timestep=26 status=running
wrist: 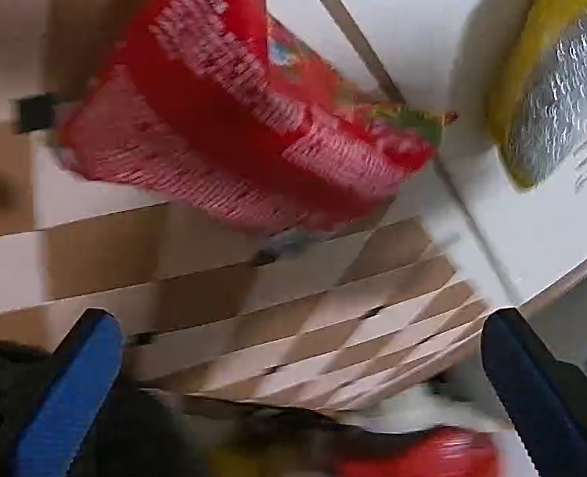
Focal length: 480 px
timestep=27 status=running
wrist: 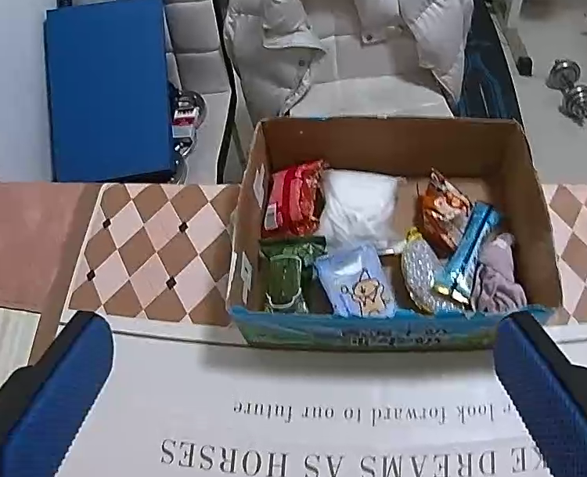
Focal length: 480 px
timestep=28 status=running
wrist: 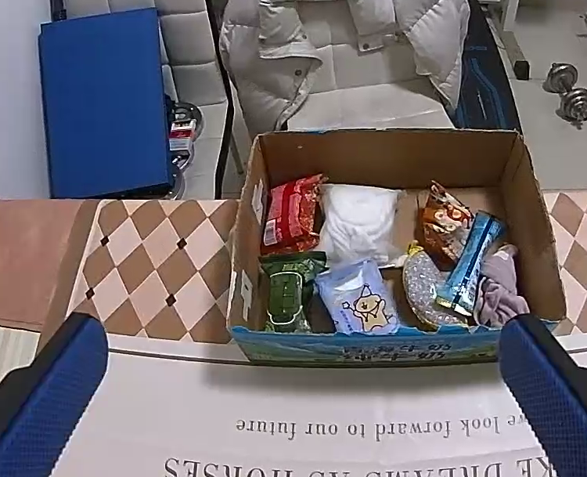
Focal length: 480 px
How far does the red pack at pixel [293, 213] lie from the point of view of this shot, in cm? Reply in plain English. It's roughly 57 cm from the lens.
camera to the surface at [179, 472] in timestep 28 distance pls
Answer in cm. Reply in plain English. 48 cm or so.
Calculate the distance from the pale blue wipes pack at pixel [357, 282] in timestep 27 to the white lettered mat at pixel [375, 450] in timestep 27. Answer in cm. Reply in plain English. Around 19 cm, point to point.
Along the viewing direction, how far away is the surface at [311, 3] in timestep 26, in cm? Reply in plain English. Its depth is about 13 cm.
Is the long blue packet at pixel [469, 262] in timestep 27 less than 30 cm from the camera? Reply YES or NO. NO
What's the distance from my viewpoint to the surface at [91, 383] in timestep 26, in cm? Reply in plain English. Approximately 10 cm.
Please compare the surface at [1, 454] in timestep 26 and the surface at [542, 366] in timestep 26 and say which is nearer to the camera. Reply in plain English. The surface at [1, 454] in timestep 26, by the look of it.
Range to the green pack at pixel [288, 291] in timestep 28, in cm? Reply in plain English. About 52 cm.
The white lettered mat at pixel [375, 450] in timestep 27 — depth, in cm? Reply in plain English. The depth is 48 cm.
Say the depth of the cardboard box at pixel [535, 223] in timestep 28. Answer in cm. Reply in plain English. Its depth is about 50 cm.
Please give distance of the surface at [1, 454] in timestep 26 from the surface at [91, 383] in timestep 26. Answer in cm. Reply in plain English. About 3 cm, straight-line.
